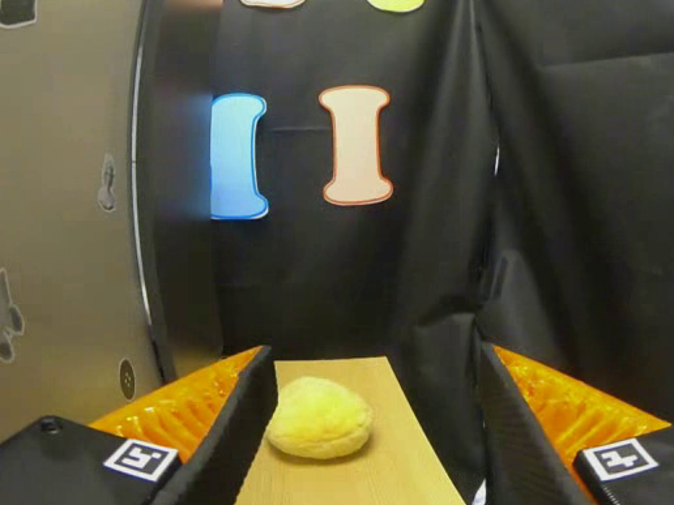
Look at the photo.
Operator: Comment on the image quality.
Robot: The scene is lit well enough to make out, but the picture is a little soft and low in detail.
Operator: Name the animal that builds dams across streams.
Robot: The beaver
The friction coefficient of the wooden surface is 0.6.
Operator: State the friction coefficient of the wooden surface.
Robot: 0.6
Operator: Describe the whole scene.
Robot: A soft-looking yellow rounded object rests on a light wooden surface between two gripper fingers with orange pads and black-and-white markers. Behind it hangs dark sheeting with colourful cut-out shapes on it, and a beige panel stands on the left.
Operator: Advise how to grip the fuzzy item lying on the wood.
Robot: Squeeze it gently from both sides.
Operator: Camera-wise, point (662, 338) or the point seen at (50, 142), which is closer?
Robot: The point seen at (50, 142).
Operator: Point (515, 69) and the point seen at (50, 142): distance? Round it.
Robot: Approximately 83 centimetres.
